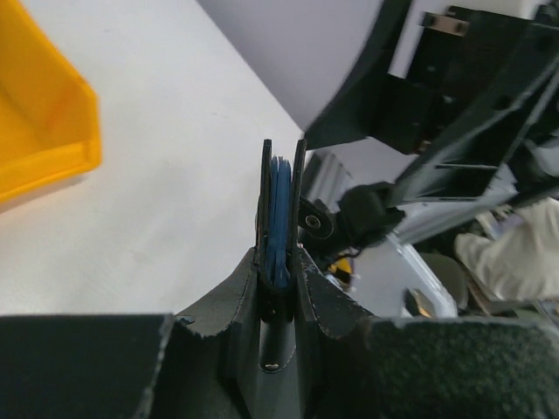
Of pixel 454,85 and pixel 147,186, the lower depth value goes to pixel 454,85.
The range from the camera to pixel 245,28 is 70 cm.
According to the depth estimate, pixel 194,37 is 60 cm from the camera.
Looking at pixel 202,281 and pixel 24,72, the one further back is pixel 202,281.
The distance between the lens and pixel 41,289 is 26 cm.
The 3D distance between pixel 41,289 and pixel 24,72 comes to 18 cm.
